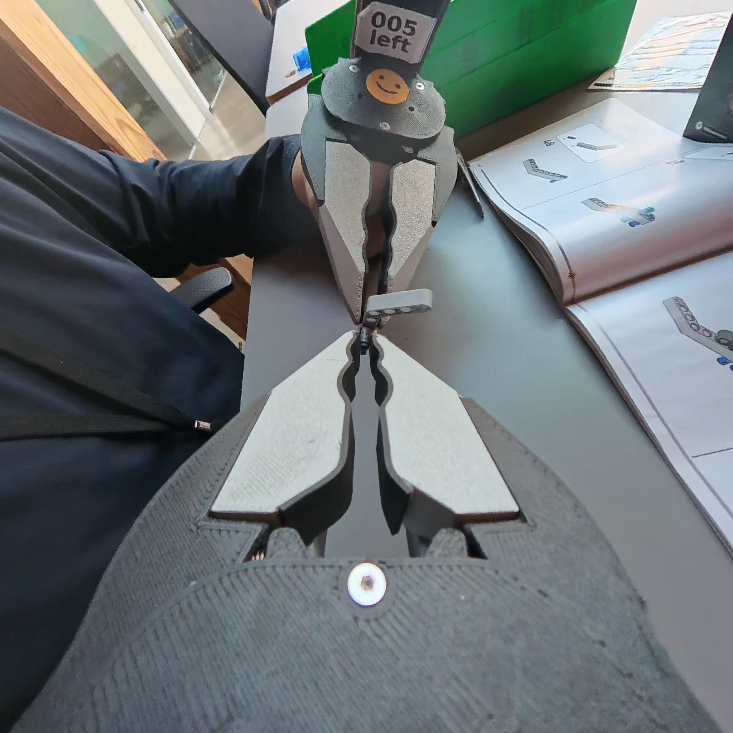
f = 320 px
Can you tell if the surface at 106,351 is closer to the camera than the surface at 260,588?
No
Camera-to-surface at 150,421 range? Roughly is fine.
Around 25 cm
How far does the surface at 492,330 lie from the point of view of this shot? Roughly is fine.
Around 20 cm
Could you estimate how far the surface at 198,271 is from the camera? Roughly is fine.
Around 85 cm
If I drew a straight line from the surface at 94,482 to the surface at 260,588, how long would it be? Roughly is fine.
Around 23 cm
